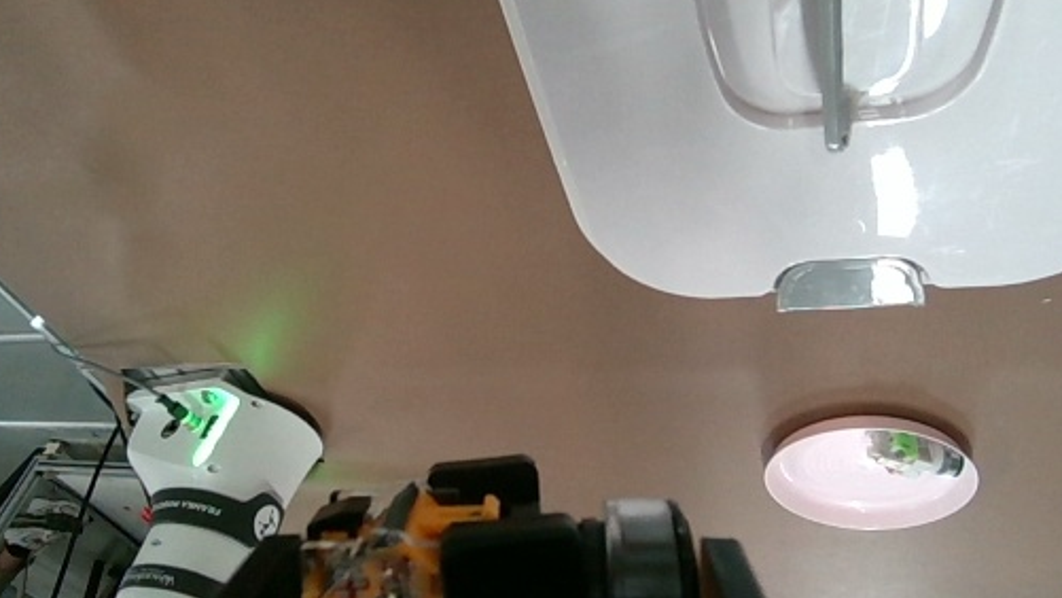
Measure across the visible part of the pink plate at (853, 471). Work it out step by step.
Physical size ≈ 17.8 cm
Edge pixels: (766, 472), (976, 472)
Apparent size = 976 - 766 = 210 px
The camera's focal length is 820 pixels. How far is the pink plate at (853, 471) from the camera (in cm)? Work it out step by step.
Distance from the camera = focal length * physical size / apparent size = 820 * 17.8 / 210 = 69.5 cm
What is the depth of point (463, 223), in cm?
60.6
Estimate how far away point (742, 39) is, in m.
0.295
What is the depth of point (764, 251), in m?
0.365
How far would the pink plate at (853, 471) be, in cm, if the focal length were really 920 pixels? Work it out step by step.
Distance from the camera = focal length * physical size / apparent size = 920 * 17.8 / 210 = 78.0 cm
